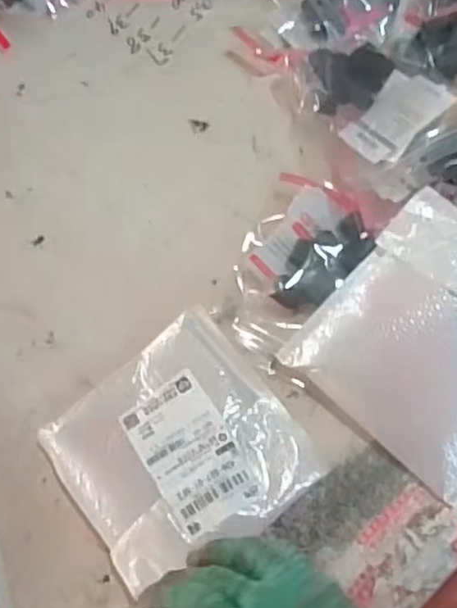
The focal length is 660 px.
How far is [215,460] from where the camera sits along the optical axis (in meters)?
0.531

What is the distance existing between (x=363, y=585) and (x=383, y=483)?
0.084 metres

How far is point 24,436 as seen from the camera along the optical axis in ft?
1.941

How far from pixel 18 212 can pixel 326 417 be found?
372mm

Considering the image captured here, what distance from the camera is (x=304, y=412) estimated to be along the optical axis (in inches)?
22.98

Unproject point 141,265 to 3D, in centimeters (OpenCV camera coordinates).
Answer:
(-8.6, -3.8, 64.8)

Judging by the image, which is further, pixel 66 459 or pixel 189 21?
pixel 189 21

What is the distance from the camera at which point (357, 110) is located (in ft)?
2.110

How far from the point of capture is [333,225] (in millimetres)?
627

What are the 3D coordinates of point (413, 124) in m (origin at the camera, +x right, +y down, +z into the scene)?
(0.176, -0.171, 0.631)

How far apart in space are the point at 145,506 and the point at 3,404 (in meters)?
0.173

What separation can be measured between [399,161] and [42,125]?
37.1 centimetres

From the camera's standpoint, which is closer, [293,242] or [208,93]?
[293,242]

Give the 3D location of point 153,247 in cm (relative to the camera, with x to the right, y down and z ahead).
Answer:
(-7.5, -5.6, 65.2)

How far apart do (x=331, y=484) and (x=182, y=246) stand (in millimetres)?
268

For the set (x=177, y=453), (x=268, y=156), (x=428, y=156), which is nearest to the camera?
(x=177, y=453)

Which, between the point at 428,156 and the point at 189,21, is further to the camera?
the point at 189,21

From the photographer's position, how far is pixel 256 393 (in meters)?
0.562

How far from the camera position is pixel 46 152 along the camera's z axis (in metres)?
0.693

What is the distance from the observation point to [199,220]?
0.660 m

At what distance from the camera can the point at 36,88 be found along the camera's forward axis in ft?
2.369

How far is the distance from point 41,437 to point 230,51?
1.508ft

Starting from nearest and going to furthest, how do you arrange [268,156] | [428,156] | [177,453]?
[177,453] < [428,156] < [268,156]
